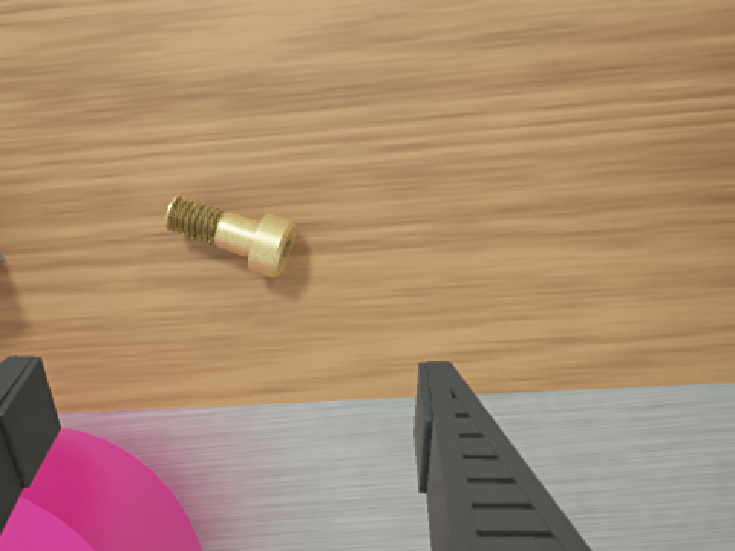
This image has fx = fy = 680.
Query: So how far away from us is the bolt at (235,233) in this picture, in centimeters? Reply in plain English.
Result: The z-distance from the camera to the bolt at (235,233) is 20.8 cm.
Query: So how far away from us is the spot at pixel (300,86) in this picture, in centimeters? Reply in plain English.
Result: The z-distance from the camera to the spot at pixel (300,86) is 21.6 cm.
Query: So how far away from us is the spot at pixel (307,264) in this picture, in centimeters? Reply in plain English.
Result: The z-distance from the camera to the spot at pixel (307,264) is 22.2 cm.
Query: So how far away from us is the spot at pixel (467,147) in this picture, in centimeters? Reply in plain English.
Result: The z-distance from the camera to the spot at pixel (467,147) is 21.4 cm.
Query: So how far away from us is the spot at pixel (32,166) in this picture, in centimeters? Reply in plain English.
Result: The z-distance from the camera to the spot at pixel (32,166) is 22.7 cm.
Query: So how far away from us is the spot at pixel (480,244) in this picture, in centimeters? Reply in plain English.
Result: The z-distance from the camera to the spot at pixel (480,244) is 21.6 cm.
